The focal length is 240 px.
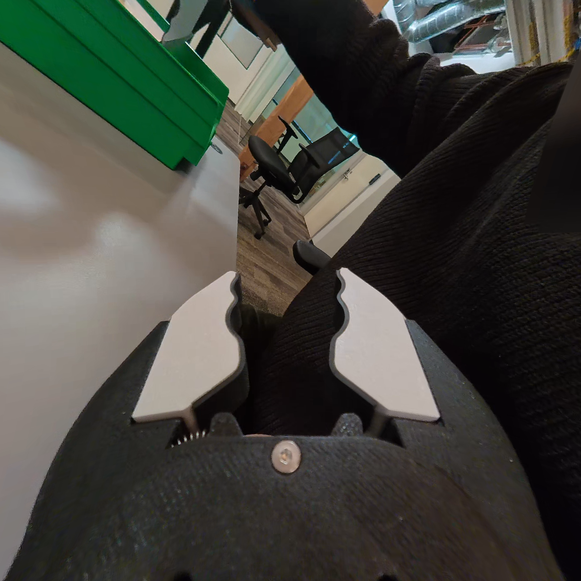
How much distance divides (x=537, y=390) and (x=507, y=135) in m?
0.224

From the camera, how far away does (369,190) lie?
2.981m

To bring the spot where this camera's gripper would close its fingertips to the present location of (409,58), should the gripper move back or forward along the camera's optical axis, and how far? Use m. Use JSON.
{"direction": "forward", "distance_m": 0.218}

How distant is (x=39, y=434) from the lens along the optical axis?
0.100 metres

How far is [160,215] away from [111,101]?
0.470ft

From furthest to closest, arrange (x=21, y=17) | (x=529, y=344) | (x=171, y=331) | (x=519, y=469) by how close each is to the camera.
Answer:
1. (x=21, y=17)
2. (x=529, y=344)
3. (x=171, y=331)
4. (x=519, y=469)

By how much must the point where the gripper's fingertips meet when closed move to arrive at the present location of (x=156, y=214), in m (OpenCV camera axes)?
(-0.131, -0.065, 0.097)

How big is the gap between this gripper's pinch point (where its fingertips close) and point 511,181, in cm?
20.8

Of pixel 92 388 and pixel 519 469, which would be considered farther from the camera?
pixel 92 388

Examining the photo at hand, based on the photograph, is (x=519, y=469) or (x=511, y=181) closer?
(x=519, y=469)

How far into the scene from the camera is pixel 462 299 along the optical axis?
190mm

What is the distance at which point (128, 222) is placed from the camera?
207 millimetres

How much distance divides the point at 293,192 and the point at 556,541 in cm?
212.8

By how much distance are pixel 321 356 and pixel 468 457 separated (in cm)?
17.0

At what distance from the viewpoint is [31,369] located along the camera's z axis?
11.0 centimetres

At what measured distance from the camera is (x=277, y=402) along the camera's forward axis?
0.221 meters

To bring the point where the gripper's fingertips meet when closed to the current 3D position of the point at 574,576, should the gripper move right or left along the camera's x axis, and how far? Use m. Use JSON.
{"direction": "right", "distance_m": 0.147}

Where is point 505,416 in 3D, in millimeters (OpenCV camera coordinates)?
(134, 78, 152)

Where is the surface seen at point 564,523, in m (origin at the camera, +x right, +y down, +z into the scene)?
(0.142, 0.121, 0.126)

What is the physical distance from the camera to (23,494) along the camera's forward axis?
0.291 ft

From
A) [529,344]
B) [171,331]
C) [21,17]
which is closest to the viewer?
[171,331]

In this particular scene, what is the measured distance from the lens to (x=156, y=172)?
0.287 metres

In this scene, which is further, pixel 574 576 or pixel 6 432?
pixel 574 576

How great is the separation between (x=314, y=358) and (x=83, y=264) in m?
0.185

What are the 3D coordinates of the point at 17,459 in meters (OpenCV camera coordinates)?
(-0.103, 0.064, 0.092)

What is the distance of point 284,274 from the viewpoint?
2.167 metres

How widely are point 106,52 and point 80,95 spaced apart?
0.056 metres
